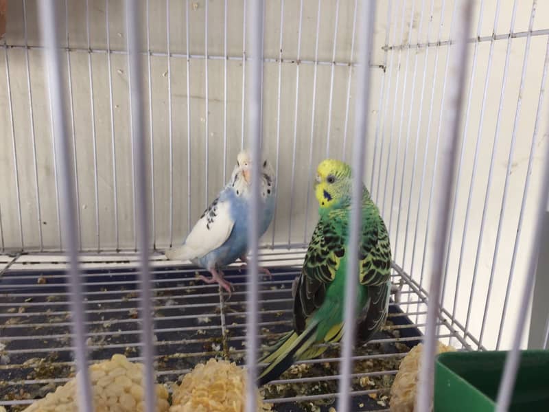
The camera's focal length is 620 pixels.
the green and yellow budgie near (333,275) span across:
0.056 m
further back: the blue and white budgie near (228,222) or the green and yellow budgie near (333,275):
The blue and white budgie
